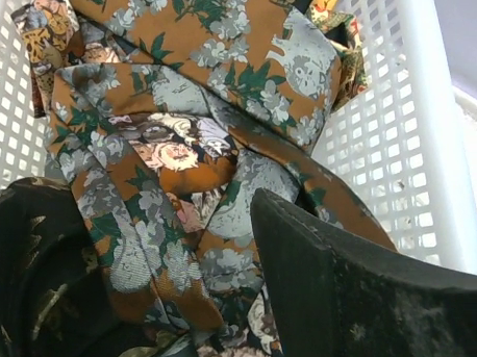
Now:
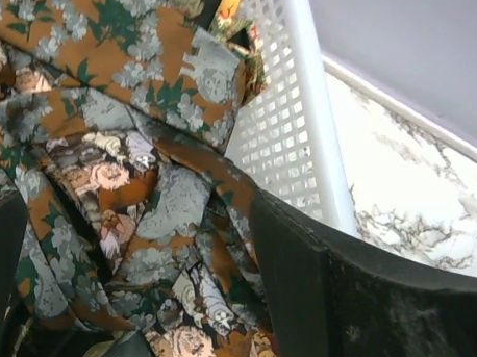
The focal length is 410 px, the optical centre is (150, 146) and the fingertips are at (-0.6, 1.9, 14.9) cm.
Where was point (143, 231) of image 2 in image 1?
[217, 227]
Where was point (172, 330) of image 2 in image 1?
[232, 349]
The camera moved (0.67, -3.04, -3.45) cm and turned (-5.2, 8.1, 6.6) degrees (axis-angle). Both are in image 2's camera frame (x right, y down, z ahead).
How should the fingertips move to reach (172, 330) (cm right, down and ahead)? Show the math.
Same point in image 1: (232, 349)
Lens distortion: small
Without the rotation = (232, 349) rotated by (5.2, -8.1, -6.6) degrees = (190, 294)
Parallax in y = 294 - 330 = -36 px
Pixels from centre = 294 - 146 = 148 px
Depth = (focal length * move down - pixels from centre * move ahead) / parallax = (410 * (-3.04) - 148 * (-3.45)) / (-36) = (-1246.4 - (-510.6)) / (-36) = -735.8 / (-36) = 20.4 cm
Right of the camera = (x - centre x) * depth / focal length = (172 - 150) * 20.4 / 410 = 1.1 cm
Down from the camera = (y - centre y) * depth / focal length = (330 - 146) * 20.4 / 410 = 9.2 cm
From the fingertips = (right, down, depth) - fingertips = (1.1, 9.2, 20.4) - (-0.6, 1.9, 14.9) = (1.7, 7.3, 5.5) cm
If I closed now, would that point be between the fingertips? no
